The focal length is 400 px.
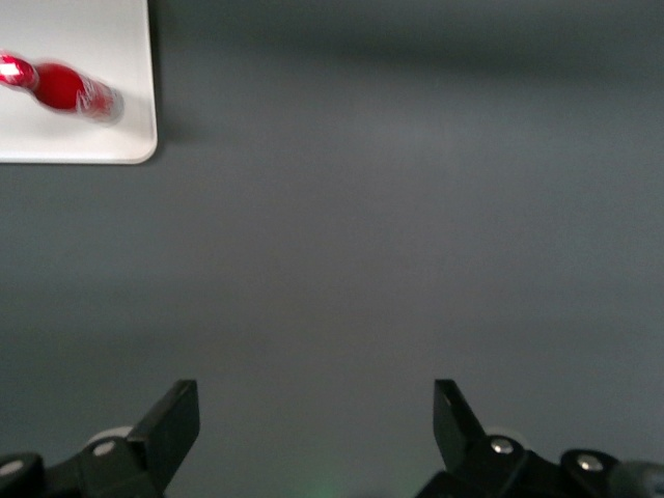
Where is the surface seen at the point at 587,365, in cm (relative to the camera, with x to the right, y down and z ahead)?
(44.3, 20.5, 69.9)

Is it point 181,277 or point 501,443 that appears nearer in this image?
point 501,443

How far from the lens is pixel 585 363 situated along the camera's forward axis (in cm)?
69.8

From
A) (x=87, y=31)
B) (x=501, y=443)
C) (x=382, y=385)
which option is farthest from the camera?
(x=382, y=385)

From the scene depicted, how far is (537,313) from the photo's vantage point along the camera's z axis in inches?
26.25

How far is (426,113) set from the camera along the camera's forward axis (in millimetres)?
582

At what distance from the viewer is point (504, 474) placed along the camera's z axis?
0.084 m

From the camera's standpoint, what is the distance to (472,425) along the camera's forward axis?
0.106 metres

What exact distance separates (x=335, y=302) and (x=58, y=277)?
400 millimetres

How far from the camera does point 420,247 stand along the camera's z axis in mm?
620

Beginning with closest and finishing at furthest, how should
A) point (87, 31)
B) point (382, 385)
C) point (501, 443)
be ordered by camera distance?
point (501, 443) < point (87, 31) < point (382, 385)

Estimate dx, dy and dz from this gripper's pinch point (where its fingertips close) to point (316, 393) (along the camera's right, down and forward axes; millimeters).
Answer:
(-22, 180, 492)

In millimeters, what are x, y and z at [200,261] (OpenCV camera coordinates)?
(-199, 18, 584)

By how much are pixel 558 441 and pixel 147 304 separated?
0.749 meters

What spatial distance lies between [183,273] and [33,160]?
24.5 centimetres

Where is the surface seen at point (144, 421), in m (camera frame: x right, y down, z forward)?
(-0.055, 0.049, 0.113)

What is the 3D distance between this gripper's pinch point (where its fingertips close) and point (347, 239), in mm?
455

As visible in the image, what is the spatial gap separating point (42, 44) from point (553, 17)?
70.1 centimetres

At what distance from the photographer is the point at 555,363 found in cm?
69.0

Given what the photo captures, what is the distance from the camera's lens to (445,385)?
126 mm

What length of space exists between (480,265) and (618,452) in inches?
18.95

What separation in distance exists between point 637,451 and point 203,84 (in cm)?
98.9

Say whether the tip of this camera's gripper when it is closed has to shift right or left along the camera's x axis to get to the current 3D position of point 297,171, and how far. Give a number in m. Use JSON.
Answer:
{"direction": "left", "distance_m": 0.047}

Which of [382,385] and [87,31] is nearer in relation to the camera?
[87,31]

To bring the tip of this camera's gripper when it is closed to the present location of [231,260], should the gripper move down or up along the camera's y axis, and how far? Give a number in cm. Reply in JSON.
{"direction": "up", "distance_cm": 3.7}

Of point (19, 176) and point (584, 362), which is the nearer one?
point (19, 176)

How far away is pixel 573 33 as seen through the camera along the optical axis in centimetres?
58.4
